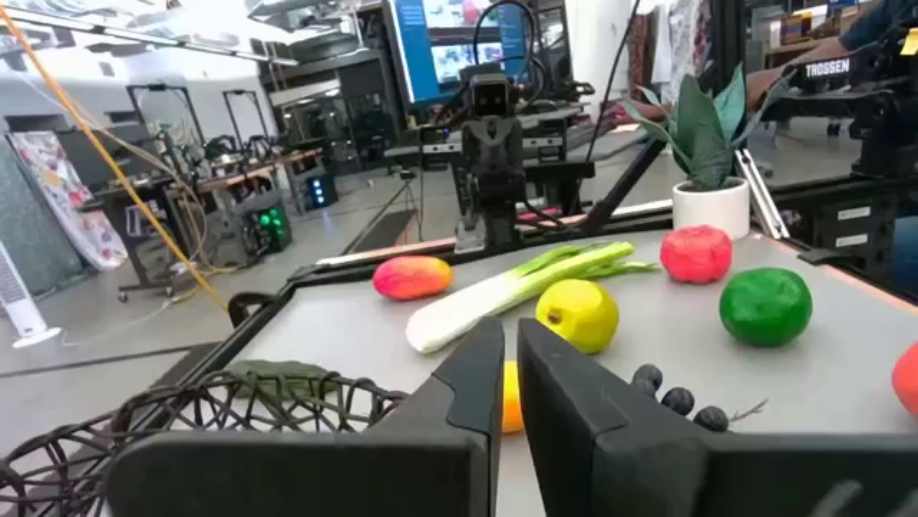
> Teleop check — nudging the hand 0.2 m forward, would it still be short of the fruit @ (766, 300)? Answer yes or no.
yes
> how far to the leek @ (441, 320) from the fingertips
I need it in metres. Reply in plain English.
I'd put it at 0.394 m.
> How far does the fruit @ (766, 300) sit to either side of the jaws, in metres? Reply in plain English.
Roughly 0.236 m to the right for the fruit @ (766, 300).
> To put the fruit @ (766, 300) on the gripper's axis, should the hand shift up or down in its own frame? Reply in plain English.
To aim directly at the fruit @ (766, 300), the end effector must shift, in its own frame, down.
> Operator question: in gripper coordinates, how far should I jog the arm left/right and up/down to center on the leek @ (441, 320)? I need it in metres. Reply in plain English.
The in-plane displacement from the gripper axis to the leek @ (441, 320) amounts to 0.035 m to the left and 0.173 m down.
